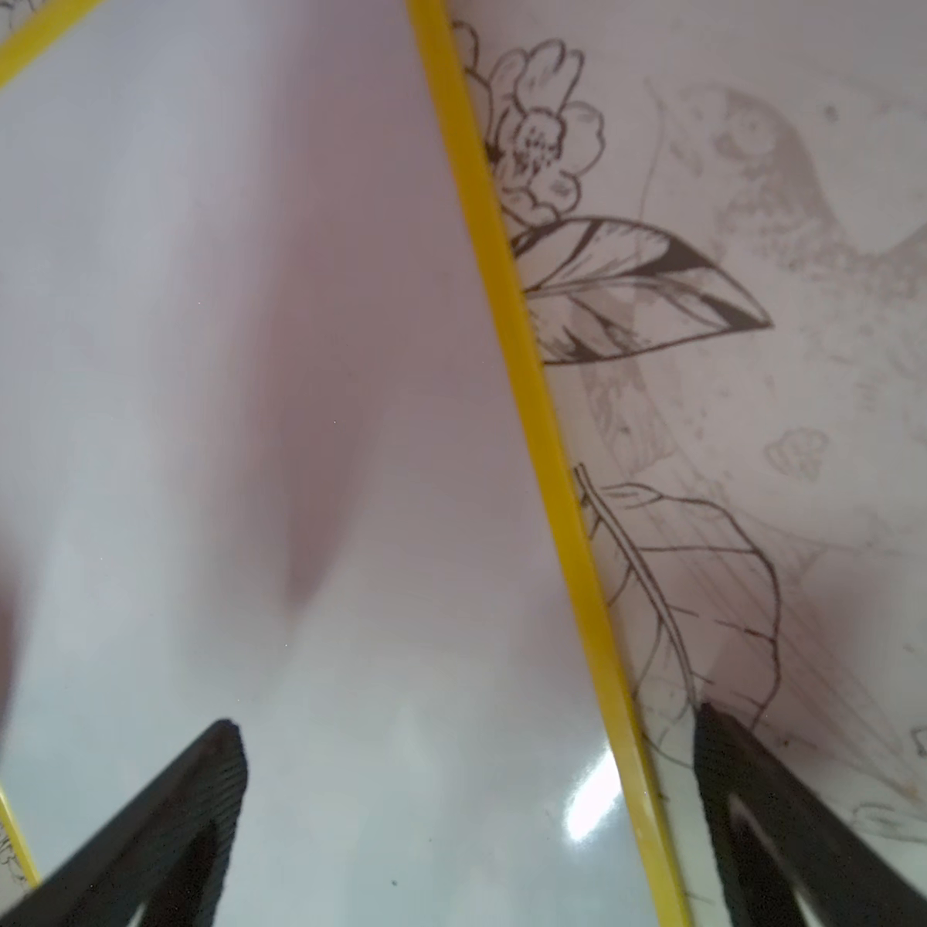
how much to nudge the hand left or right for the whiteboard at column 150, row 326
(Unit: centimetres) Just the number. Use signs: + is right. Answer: -7.3
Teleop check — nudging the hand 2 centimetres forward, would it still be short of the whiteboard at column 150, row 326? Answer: yes
